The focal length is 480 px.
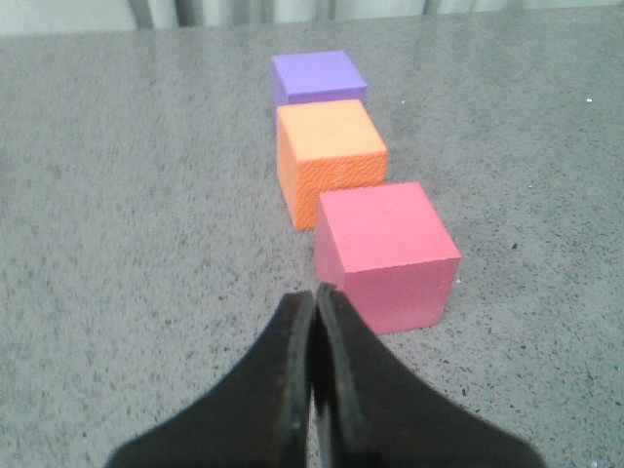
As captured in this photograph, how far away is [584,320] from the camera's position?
0.279 m

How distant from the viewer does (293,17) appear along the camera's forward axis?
1.946 ft

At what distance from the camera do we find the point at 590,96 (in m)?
0.477

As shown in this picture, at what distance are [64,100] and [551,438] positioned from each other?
448mm

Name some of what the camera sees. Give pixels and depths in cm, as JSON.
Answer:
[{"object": "purple cube", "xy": [318, 76], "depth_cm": 36.5}]

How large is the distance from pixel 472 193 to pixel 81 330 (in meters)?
0.276

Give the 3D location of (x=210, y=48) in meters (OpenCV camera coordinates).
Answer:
(-0.113, -0.180, 0.527)

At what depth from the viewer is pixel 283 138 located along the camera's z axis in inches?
12.68

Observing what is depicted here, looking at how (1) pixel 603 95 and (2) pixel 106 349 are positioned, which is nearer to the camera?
(2) pixel 106 349

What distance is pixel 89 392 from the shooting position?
239 mm

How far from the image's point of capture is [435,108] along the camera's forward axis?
1.475 feet

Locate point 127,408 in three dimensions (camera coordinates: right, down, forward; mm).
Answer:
(-90, 95, 234)

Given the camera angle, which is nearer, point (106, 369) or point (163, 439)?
point (163, 439)

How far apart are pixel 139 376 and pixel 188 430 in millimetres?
205

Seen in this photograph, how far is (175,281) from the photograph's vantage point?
0.291 m

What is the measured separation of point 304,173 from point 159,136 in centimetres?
16.9

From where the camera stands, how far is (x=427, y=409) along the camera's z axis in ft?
0.225

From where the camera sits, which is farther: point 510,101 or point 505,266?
point 510,101
